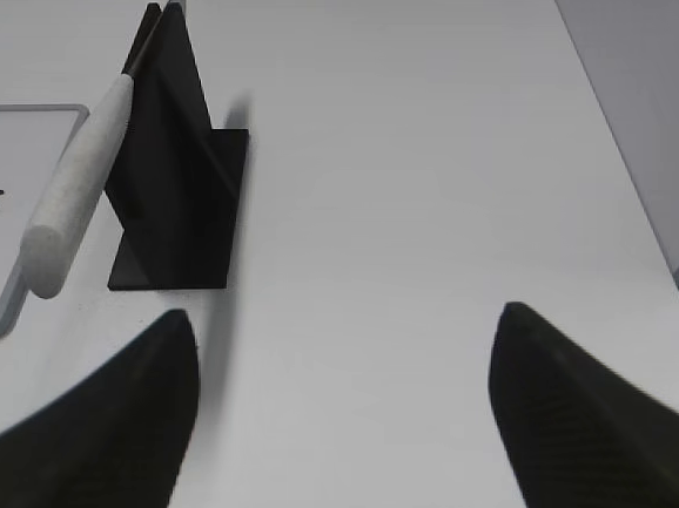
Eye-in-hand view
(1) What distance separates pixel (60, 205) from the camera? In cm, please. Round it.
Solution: 24 cm.
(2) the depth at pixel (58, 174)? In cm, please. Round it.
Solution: 25 cm.
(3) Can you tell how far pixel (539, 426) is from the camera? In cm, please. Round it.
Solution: 10 cm.
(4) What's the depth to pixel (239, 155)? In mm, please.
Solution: 462 mm.
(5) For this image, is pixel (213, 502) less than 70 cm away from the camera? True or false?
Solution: True.
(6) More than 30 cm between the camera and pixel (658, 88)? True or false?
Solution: True.
